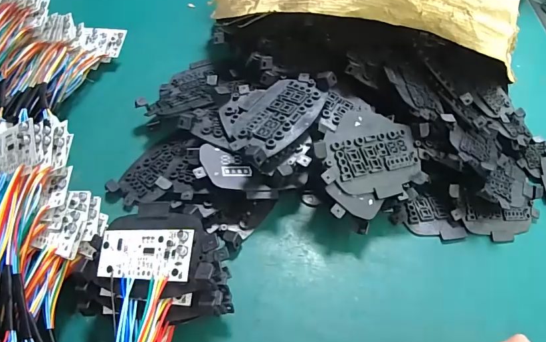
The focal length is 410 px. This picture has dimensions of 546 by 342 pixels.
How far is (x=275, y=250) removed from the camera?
14.02 inches

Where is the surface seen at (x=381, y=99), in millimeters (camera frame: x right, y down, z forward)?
(110, -78, 416)

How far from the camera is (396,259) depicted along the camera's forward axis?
35.2cm

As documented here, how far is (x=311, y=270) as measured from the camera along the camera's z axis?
1.130 feet

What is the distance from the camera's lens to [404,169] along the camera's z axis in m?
0.36

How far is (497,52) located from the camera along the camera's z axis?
0.40m

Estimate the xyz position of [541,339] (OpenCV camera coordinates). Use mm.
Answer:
(253, 152, 303)

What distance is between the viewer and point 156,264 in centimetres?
27.3

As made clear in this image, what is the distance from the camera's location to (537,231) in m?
0.37

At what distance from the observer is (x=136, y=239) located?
28.7cm

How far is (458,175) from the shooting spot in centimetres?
39.1
